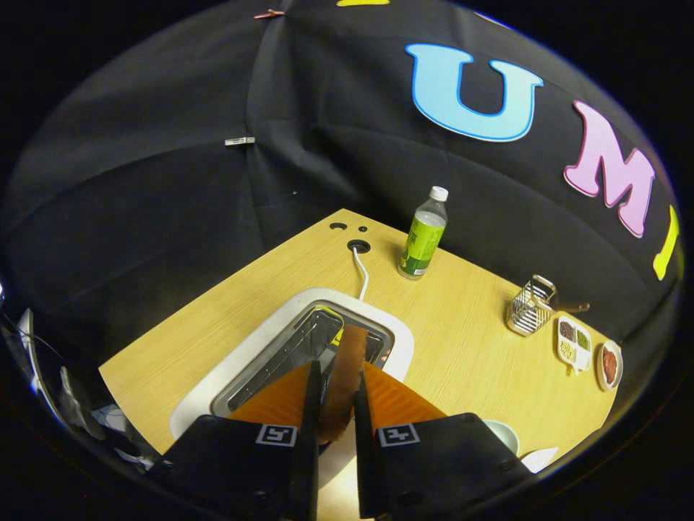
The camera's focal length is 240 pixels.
### Tell me how far into the scene the spot at pixel (230, 372) sits, measured from the camera. (in centimetres) Just the number.
14.3

### The green-labelled bottle at (423, 235) and the spot at pixel (361, 305): which one is nearer to the camera?
spot at pixel (361, 305)

### Which is the more distant of the spot at pixel (369, 357) and the spot at pixel (454, 223)?
spot at pixel (454, 223)

